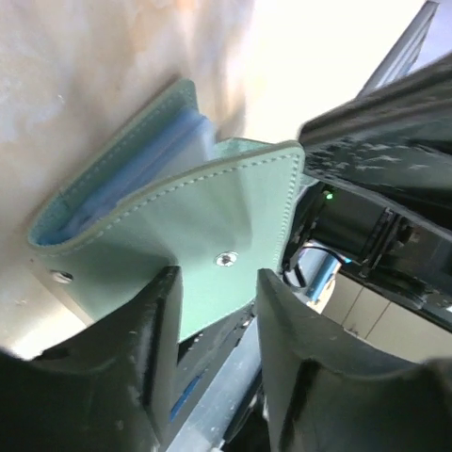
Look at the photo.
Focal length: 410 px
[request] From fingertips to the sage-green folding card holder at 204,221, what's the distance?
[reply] About 35 millimetres
